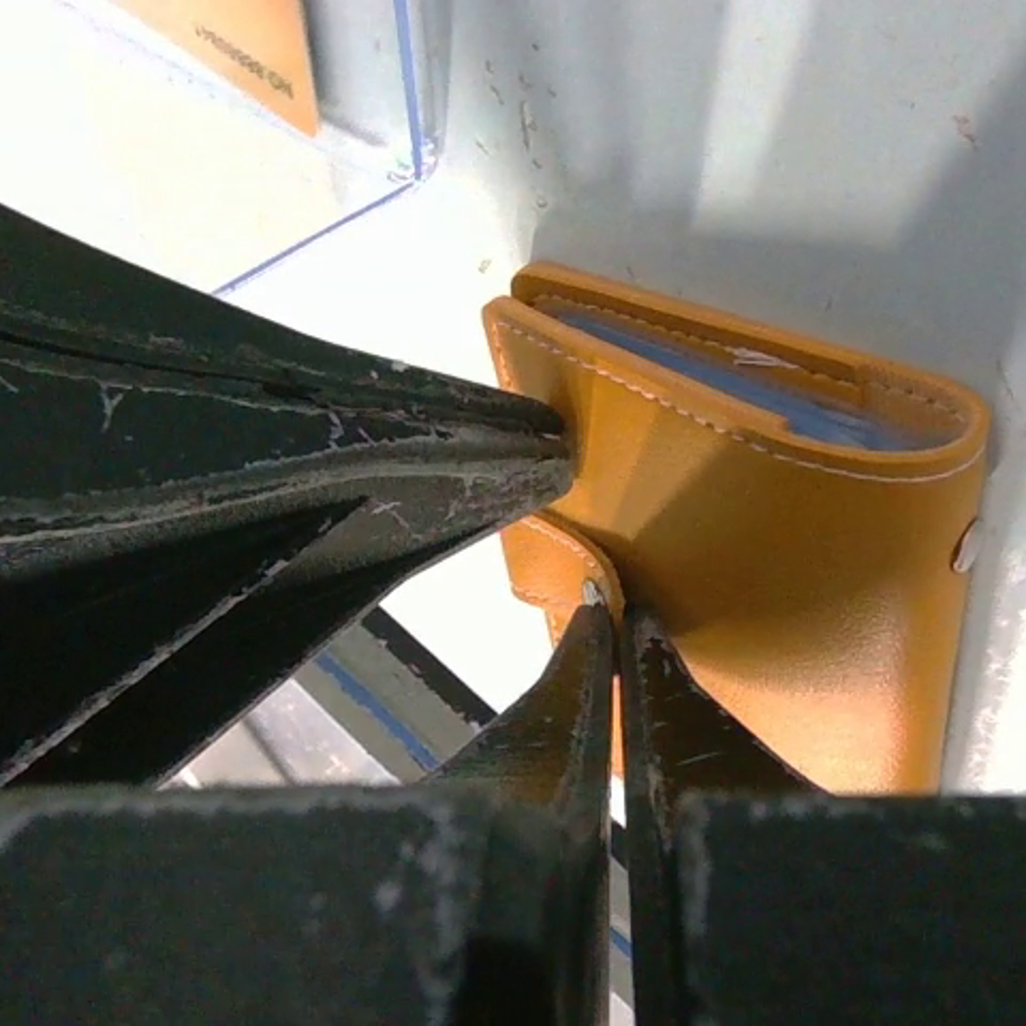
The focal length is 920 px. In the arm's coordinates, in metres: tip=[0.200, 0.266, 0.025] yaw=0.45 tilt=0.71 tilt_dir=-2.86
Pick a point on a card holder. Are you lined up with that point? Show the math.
Card holder: pixel (770, 507)
Spot straight below the gripper: (683, 563)
Offset right in the picture ≈ 0.022 m
Offset up in the picture ≈ 0.038 m
Picture right, in the arm's axes = (cos(yaw), sin(yaw)) = (cos(0.45), sin(0.45)) = (0.900, 0.435)
Picture up, in the arm's axes = (-sin(yaw), cos(yaw)) = (-0.435, 0.900)
Move = offset right * picture right + offset up * picture up = 0.022 * (0.900, 0.435) + 0.038 * (-0.435, 0.900) = (0.003, 0.044) m
Goal = tip + move = (0.200, 0.266) + (0.003, 0.044) = (0.203, 0.310) m
Distance to move = sqrt(0.003^2 + 0.044^2) = 0.044 m
Lined up (within 0.02 m)? 0.044 >= 0.02, so no
